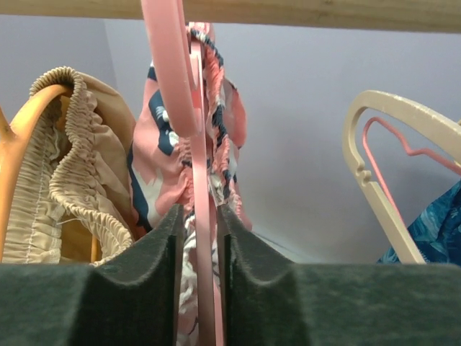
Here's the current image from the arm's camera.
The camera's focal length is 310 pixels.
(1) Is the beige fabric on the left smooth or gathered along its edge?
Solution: Gathered and ruffled
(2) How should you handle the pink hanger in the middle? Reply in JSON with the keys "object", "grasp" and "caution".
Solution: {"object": "pink hanger", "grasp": "close the fingers on either side of its narrow pink frame", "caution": "move gently so the patterned fabric does not slip off or snag"}
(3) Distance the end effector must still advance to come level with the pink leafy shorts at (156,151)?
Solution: 4.5 centimeters
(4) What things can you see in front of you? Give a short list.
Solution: Hangers, hanging clothes, a wooden rail, a pale wall
